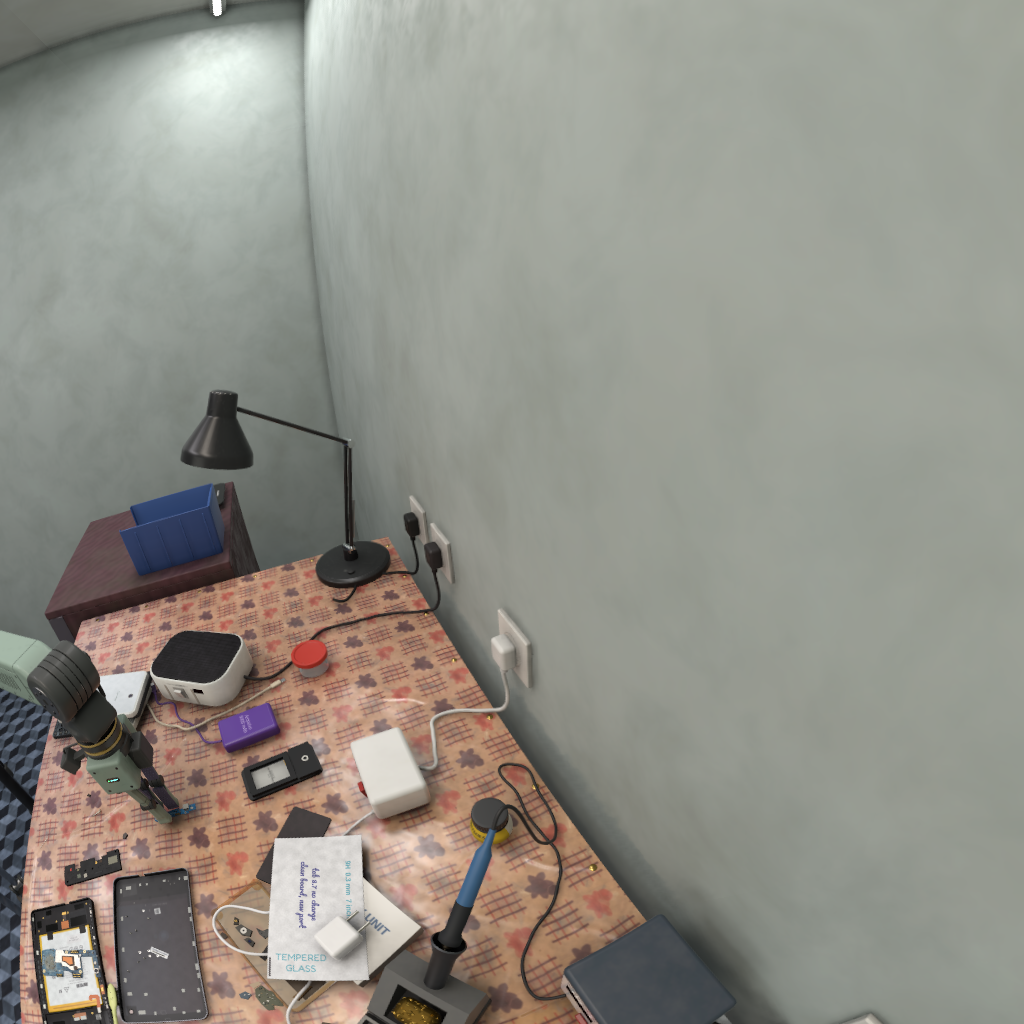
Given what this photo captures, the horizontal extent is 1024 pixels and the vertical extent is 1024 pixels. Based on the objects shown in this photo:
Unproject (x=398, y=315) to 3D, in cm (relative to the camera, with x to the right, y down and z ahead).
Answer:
(-19.2, -33.2, 81.7)

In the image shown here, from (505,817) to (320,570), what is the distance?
697mm

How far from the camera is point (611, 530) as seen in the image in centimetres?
41.0

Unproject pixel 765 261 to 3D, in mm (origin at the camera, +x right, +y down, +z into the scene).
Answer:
(126, -124, 214)

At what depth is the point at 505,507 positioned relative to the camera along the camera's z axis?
60.0cm

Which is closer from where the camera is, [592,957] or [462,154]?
[592,957]

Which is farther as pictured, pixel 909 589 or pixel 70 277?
pixel 70 277

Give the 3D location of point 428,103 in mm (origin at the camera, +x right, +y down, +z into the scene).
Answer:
(-104, -510, 499)

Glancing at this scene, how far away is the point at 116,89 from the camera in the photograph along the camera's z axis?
101.8 centimetres

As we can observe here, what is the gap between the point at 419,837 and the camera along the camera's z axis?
0.543m

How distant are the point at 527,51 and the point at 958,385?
405mm

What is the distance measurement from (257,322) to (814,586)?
1992 mm

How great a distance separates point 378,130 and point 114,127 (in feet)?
4.821

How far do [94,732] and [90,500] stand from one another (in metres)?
1.767

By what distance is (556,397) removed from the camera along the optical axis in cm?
43.5

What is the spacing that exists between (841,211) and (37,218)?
7.502 feet

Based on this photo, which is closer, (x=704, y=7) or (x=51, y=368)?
(x=704, y=7)

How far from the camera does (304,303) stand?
1.757m

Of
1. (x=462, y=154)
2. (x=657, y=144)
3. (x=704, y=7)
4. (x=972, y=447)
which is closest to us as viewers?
(x=972, y=447)

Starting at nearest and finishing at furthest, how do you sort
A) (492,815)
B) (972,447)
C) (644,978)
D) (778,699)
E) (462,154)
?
(972,447), (778,699), (644,978), (462,154), (492,815)

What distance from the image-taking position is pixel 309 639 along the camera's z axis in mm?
870

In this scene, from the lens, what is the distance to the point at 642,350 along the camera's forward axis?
1.050 ft

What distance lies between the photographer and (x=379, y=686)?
77.9 cm
